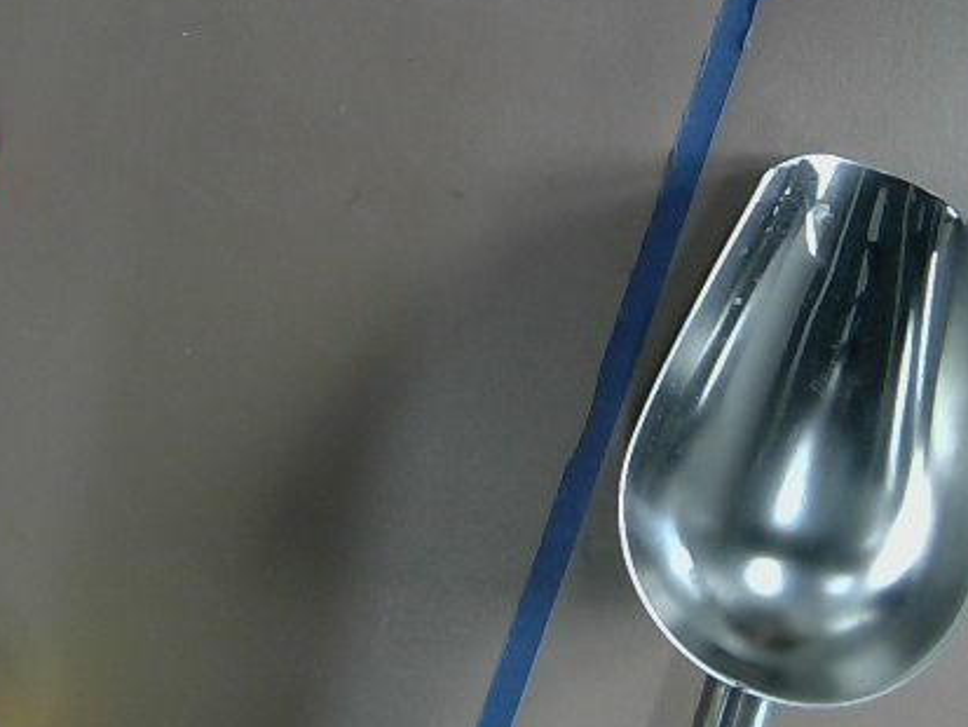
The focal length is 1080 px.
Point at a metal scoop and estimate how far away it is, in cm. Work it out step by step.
Pixel: (809, 477)
Opposite edges: (788, 701), (833, 159)
Apparent size = sqrt((833 - 788)**2 + (701 - 159)**2) = 544 px
Physical size ~ 14.6 cm
Depth = focal length * physical size / apparent size = 1080 * 14.6 / 544 = 29.0 cm
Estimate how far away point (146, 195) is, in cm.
33.4
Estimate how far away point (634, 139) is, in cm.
32.3
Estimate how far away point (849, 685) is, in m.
0.280
